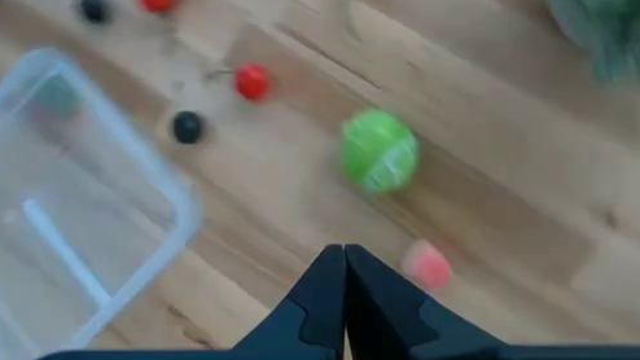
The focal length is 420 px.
What's the distance to the spot at [104, 341] from the camera position?
Answer: 32.4 centimeters
what is distance of the spot at [176, 13] to the camera
Answer: 32.9 centimeters
Tell me how far into the scene the spot at [349, 301] sits, measured from the camera.
Answer: 8.7 centimeters
What distance separates the spot at [538, 100] from the spot at [337, 126]?
Answer: 13.3 centimeters
